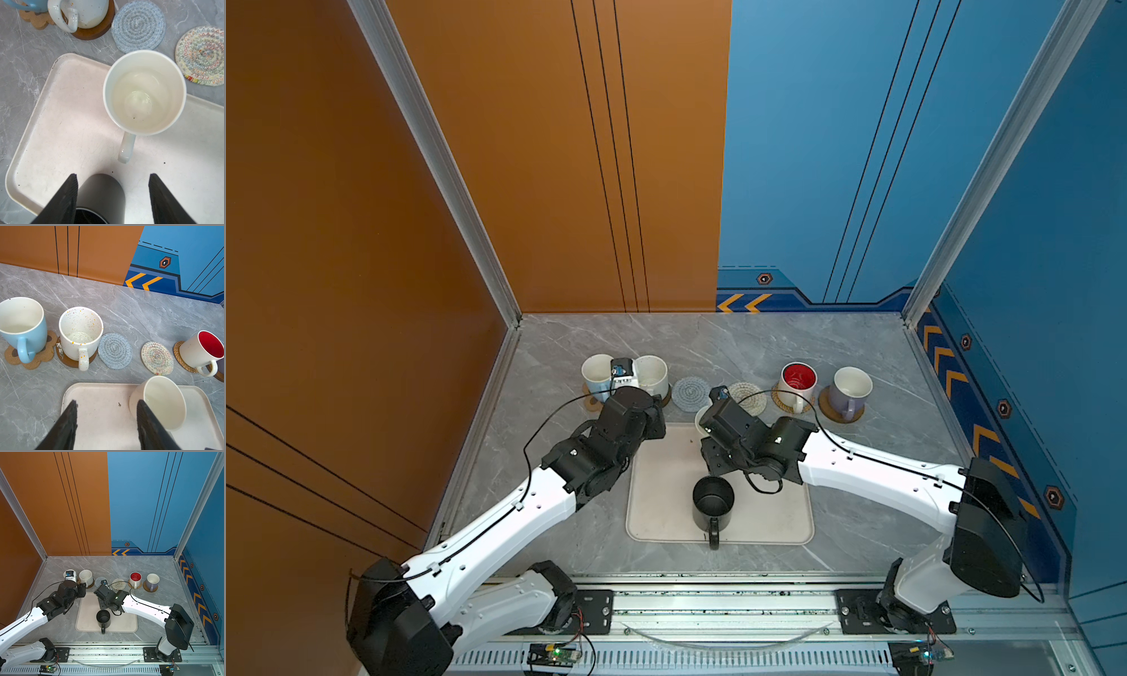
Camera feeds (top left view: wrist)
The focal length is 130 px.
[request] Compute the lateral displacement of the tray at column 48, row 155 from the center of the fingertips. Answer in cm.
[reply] 12.1 centimeters to the left to line up with the tray at column 48, row 155.
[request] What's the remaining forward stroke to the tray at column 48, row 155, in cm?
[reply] 11.2 centimeters forward.
